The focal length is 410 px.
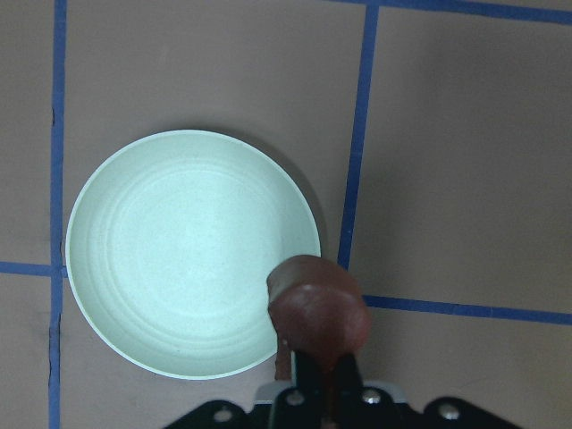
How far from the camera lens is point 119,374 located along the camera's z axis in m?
0.369

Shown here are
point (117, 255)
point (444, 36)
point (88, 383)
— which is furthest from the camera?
point (88, 383)

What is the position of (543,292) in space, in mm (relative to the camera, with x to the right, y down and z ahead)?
(216, 67, 350)

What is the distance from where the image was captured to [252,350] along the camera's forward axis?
343mm

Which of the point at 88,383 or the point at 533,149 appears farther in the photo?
the point at 88,383

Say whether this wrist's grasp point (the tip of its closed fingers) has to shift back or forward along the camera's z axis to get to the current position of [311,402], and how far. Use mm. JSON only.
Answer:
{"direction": "back", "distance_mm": 48}

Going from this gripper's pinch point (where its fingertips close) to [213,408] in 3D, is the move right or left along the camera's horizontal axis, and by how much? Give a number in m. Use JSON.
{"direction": "left", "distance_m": 0.032}

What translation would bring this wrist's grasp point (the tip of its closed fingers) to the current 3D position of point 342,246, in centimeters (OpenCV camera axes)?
(3.3, -3.1, 18.7)

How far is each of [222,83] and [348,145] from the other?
4.41 inches

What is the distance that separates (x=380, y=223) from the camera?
0.345m

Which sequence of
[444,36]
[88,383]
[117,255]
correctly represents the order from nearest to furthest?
[444,36]
[117,255]
[88,383]

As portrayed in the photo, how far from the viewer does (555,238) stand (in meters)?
0.343

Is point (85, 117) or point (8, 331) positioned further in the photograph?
point (8, 331)

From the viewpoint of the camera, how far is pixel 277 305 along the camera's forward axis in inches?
5.76

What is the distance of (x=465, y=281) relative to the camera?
350 millimetres

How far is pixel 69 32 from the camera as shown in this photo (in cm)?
32.7

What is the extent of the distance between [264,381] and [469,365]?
0.181m

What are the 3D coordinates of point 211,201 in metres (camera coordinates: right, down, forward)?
(-0.065, -0.010, 0.340)

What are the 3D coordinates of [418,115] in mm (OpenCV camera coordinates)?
(103, -79, 331)

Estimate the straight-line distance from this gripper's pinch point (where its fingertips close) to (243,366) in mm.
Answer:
196

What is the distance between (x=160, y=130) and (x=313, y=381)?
0.267 m

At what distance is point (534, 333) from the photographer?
1.167ft

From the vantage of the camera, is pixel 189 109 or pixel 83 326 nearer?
pixel 189 109

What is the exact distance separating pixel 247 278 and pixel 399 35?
0.231 m

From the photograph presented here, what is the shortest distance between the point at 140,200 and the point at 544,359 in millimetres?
372

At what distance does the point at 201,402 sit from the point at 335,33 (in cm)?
33.5

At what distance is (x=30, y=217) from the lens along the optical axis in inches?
13.75
